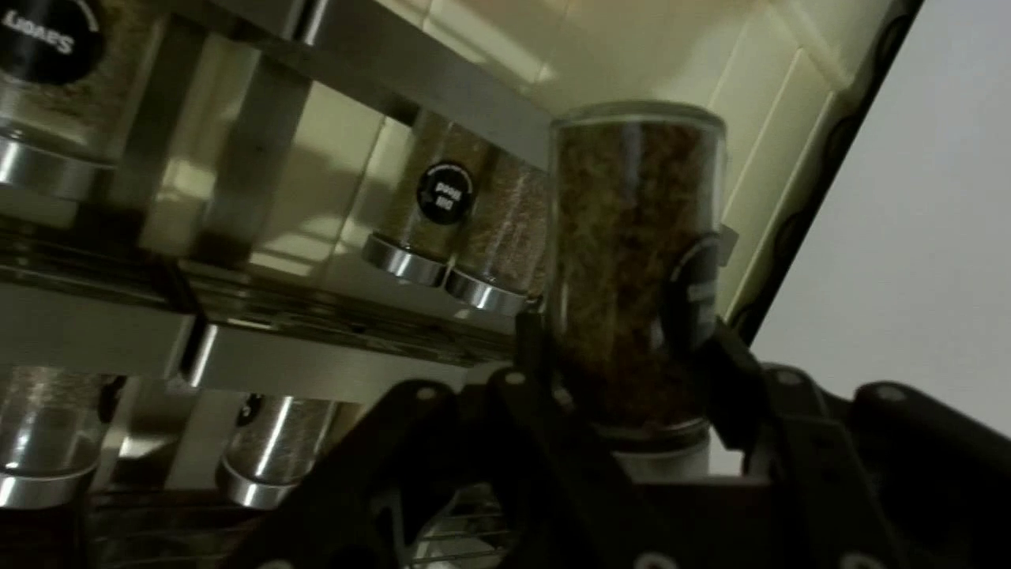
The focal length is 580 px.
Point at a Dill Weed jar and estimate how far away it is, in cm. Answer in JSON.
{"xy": [637, 151], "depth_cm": 13.1}
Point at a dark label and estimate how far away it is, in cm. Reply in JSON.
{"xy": [444, 184], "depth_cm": 28.8}
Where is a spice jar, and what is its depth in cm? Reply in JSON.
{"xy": [408, 246], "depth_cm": 29.2}
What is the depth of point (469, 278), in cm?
30.1
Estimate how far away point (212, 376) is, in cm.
21.6
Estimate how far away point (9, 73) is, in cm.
16.6
